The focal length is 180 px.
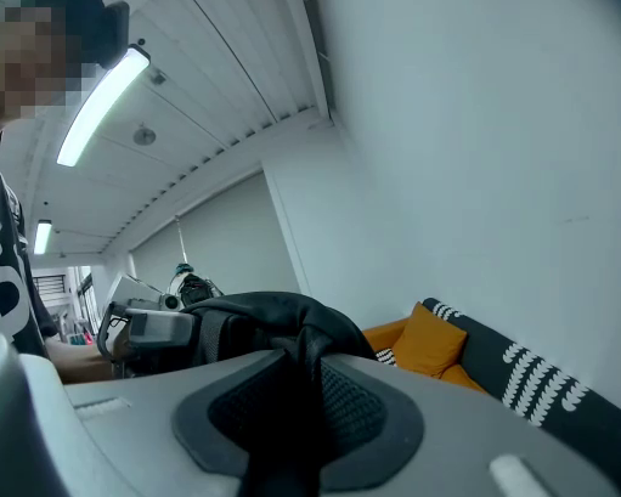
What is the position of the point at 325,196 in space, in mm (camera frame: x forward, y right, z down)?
(1909, 154, -550)

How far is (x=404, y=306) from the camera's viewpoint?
157.9 centimetres

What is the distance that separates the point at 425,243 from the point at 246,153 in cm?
219.6

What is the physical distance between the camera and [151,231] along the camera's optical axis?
2.51m

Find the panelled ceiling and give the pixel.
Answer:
(223, 66)

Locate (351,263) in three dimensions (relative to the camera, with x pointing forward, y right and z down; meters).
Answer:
(1.813, 0.413, 0.143)

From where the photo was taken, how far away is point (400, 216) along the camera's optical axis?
1.20m

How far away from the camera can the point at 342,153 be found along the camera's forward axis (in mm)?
1889

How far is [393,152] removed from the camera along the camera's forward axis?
38.56 inches

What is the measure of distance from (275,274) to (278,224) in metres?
0.61

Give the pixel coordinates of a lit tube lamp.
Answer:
(103, 102)

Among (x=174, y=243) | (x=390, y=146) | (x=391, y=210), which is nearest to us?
(x=390, y=146)

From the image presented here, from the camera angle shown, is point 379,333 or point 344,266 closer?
point 379,333

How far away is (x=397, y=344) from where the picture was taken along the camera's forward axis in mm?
986

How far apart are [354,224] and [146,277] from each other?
12.282 ft

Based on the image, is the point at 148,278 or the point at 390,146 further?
the point at 148,278

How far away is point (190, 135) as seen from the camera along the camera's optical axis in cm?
166.6

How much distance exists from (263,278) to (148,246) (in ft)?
8.19

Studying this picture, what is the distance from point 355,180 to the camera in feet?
6.04
